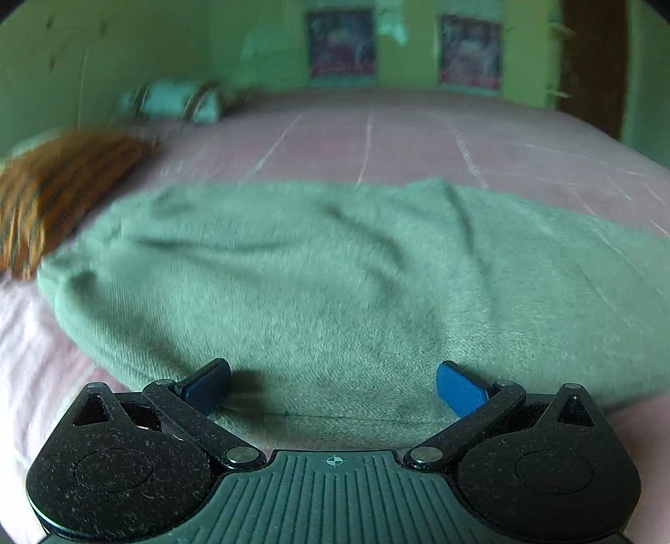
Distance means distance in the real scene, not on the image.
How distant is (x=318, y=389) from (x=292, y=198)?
0.17 metres

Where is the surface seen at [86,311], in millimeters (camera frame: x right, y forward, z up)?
(-145, 138, -13)

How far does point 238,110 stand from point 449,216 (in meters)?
0.82

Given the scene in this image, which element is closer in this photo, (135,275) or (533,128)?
(135,275)

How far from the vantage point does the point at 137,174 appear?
456 millimetres

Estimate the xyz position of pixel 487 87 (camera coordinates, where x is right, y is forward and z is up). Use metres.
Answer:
(0.903, 1.409, 1.205)

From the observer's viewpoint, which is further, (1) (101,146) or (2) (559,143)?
(2) (559,143)

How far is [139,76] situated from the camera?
87.4 centimetres

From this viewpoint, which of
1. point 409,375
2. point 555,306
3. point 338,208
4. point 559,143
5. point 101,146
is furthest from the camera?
point 559,143

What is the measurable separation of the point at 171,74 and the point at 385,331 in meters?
1.63

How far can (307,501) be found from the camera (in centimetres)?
4.8

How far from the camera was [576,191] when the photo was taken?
322 millimetres

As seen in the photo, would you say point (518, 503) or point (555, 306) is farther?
point (555, 306)

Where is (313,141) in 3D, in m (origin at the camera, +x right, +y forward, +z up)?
(-0.037, 0.466, 0.241)

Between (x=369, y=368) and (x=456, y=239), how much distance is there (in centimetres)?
12.4

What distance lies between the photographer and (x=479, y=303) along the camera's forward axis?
0.17 meters

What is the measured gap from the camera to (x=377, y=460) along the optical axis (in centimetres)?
6.0

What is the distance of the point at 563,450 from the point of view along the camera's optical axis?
51 mm

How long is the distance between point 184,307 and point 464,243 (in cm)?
19.2

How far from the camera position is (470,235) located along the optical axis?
0.22 m

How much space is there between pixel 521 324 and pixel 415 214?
124mm

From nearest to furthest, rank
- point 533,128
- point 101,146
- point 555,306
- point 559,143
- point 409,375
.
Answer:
point 409,375
point 555,306
point 101,146
point 559,143
point 533,128

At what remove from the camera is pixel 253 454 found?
6.2 cm
